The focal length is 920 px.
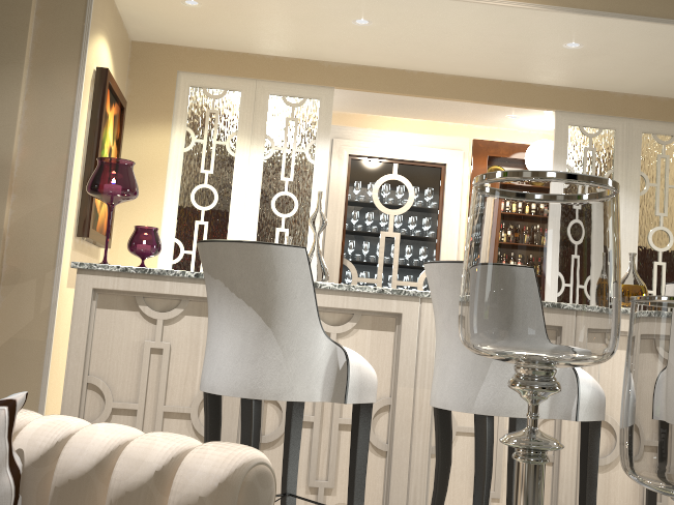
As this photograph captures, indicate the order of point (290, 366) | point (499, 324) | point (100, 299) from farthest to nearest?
point (100, 299) > point (290, 366) > point (499, 324)

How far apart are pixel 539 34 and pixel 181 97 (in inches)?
70.3

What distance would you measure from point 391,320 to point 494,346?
1.71 m

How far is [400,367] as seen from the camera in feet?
10.0

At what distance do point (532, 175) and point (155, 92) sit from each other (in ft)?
11.4

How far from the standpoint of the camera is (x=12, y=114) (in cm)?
336

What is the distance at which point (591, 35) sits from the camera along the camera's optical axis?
3.94 meters

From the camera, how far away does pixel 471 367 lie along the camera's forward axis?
251 centimetres

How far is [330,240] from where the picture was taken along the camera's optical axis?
6101 mm

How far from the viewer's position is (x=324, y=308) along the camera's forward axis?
3.06 metres

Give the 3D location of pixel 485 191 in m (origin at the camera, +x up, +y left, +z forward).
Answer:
(0.10, -0.23, 1.44)

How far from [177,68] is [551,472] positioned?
2.69 m

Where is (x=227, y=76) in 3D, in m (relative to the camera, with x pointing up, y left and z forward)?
(0.90, 0.56, 4.61)

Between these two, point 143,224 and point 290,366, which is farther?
point 143,224

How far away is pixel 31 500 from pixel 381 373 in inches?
68.6

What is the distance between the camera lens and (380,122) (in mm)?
6231

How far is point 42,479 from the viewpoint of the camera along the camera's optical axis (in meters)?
1.46

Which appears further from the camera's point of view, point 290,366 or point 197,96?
point 197,96

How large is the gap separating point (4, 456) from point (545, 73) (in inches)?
147

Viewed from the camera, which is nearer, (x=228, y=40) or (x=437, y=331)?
(x=437, y=331)

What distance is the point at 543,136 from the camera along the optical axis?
249 inches

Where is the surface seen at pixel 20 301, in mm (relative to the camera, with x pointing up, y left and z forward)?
(-179, 1160, 3378)

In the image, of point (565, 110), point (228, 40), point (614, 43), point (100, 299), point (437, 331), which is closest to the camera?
point (437, 331)
